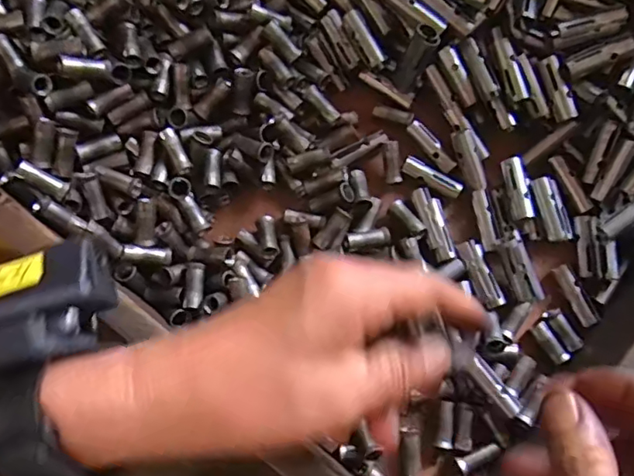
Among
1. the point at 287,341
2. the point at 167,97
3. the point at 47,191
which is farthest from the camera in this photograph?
the point at 167,97

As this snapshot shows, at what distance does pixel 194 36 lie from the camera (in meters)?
0.31

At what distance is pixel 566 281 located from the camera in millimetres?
321

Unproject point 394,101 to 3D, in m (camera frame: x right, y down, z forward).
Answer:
(0.047, -0.083, 0.339)

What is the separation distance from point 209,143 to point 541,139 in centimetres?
19.6

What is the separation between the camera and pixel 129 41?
0.992ft

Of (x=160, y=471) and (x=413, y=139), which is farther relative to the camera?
(x=413, y=139)

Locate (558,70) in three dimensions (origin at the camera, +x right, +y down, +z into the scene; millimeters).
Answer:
(135, -94, 312)

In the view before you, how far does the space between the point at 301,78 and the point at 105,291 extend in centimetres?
17.3

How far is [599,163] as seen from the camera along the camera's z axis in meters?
0.32

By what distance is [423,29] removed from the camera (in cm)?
30.7

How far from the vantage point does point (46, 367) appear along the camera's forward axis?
0.20 meters

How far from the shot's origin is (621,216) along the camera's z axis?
0.999 ft

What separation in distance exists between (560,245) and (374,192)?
0.12 m

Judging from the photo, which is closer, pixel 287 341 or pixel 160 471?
pixel 287 341

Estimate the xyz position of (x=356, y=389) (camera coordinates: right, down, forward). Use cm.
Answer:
(1.4, 5.5, 20.2)

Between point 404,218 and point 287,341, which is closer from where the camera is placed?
point 287,341

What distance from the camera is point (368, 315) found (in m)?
0.20

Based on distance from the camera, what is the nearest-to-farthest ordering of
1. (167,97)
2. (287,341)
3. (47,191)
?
(287,341)
(47,191)
(167,97)

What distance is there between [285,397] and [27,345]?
94 millimetres

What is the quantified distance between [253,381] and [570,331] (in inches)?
8.13

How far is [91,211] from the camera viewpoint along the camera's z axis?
0.977 feet
